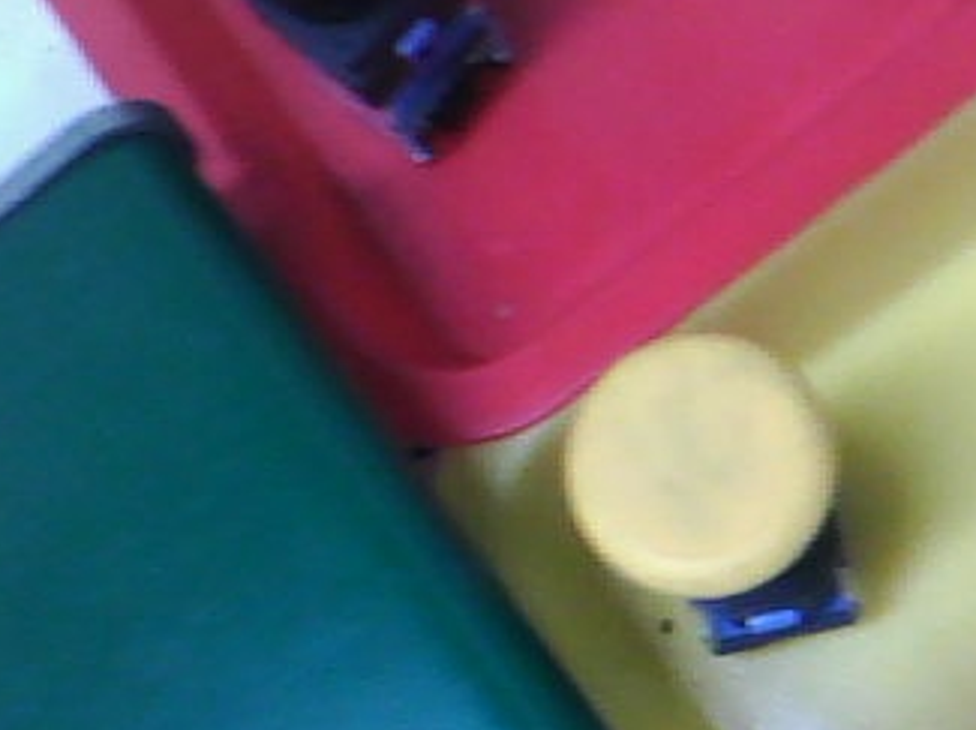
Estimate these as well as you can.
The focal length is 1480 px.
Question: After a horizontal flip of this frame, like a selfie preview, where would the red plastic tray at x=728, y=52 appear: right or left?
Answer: left

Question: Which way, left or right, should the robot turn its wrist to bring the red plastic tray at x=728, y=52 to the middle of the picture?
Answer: right

